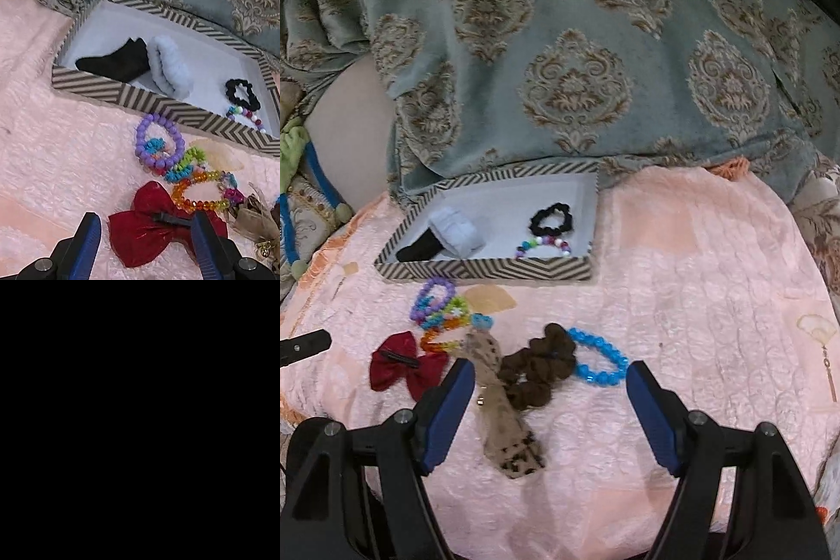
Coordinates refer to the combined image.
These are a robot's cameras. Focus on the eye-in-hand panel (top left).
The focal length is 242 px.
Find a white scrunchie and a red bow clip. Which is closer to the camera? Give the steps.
White scrunchie: at (169, 65), depth ~ 27.8 cm
Red bow clip: at (158, 229), depth ~ 18.9 cm
Comparison: 18.9 < 27.8
Closer to the camera: red bow clip
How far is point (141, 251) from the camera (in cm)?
18.0
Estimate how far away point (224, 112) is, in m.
0.329
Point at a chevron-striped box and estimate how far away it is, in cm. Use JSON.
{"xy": [162, 101], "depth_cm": 25.7}
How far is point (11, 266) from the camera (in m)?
0.149
